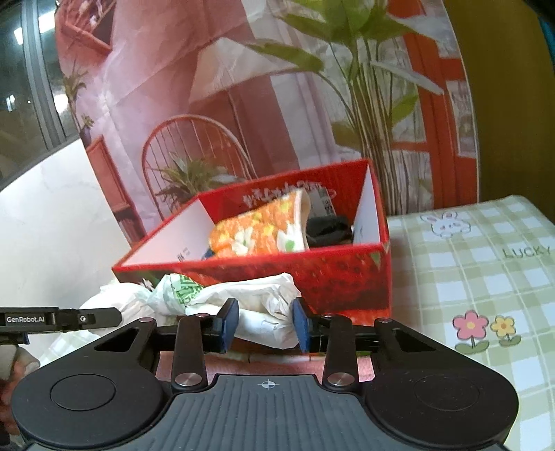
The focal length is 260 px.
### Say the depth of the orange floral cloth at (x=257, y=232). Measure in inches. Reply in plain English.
Maybe 12.0 inches.

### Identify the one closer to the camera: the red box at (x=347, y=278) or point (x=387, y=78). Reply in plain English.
The red box at (x=347, y=278) is closer to the camera.

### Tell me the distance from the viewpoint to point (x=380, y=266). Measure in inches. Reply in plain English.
Roughly 6.4 inches.

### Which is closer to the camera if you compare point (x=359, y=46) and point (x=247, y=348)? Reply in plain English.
Point (x=247, y=348) is in front.

